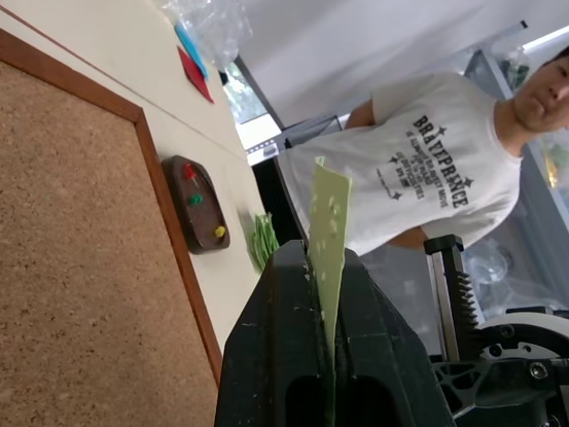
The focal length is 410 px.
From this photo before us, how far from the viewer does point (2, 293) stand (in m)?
0.14

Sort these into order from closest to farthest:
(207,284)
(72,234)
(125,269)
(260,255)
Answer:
(72,234) → (125,269) → (207,284) → (260,255)

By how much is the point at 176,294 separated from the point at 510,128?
0.92 meters

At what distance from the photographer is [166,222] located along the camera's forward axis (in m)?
0.29

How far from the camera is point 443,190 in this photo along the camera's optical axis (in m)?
0.93

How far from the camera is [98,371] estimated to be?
0.582 ft

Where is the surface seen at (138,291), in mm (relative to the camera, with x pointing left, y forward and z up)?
(85, 231, -46)

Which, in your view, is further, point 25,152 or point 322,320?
point 25,152

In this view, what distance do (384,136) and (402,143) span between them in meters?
0.04

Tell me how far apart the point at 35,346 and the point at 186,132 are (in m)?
0.32

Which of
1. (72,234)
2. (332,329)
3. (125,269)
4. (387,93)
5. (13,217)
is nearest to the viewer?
(332,329)

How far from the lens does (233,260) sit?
0.43 metres

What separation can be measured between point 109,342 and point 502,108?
998mm

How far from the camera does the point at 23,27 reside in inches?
8.99

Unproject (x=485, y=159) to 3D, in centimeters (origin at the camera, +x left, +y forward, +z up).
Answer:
(-45.7, 93.6, 12.2)

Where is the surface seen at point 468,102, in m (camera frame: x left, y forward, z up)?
(-0.425, 0.949, 0.257)

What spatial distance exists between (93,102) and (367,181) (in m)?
0.75

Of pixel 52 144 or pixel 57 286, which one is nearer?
pixel 57 286

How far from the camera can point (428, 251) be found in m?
0.17

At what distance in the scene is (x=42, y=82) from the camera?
0.21m

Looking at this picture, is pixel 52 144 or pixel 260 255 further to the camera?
pixel 260 255

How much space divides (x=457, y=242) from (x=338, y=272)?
0.381 feet

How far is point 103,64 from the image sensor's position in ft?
1.02
